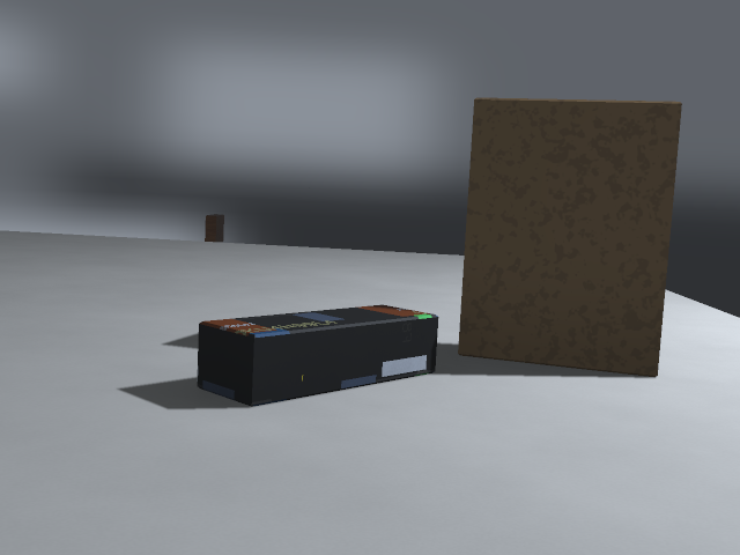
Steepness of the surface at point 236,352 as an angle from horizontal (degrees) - 90°
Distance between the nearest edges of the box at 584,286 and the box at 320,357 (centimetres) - 3.4 centimeters
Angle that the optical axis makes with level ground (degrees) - 6°
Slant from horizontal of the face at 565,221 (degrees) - 90°
